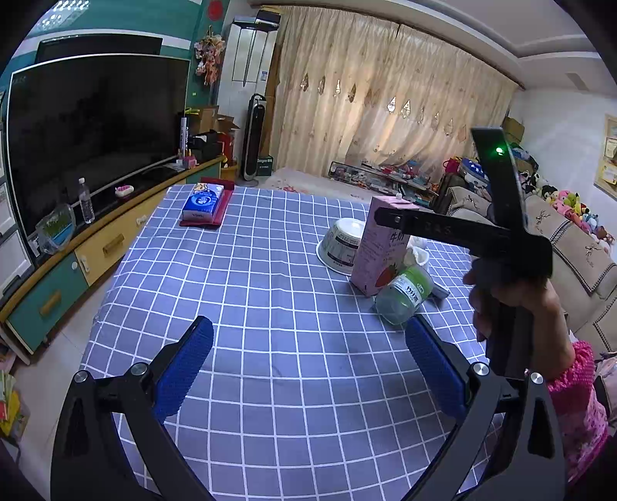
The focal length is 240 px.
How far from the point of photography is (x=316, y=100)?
2332 mm

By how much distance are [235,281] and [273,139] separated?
2761 mm

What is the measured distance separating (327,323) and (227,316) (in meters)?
0.106

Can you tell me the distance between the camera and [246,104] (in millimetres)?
2023

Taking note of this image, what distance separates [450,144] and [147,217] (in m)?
3.125

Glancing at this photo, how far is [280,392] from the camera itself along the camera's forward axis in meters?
0.177

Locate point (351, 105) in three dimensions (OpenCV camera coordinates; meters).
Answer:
(0.516, -1.711, 2.328)

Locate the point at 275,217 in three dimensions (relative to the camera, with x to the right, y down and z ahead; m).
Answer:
(-0.055, -0.064, 0.407)

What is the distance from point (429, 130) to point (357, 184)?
117.1 centimetres

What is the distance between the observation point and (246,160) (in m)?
2.239

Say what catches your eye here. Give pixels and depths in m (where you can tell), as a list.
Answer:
- small water bottle (86, 200)
- white bowl (341, 245): 0.316 m
- desk (270, 308): 0.251 m
- blue tissue pack (203, 202): 0.347 m

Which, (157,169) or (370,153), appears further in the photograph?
(370,153)

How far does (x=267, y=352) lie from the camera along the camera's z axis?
20.7cm

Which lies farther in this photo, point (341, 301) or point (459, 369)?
point (341, 301)

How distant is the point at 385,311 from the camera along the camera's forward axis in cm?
26.8

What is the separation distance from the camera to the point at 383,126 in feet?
7.895

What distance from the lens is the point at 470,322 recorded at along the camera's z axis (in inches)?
11.24

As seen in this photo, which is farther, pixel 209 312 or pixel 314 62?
pixel 314 62
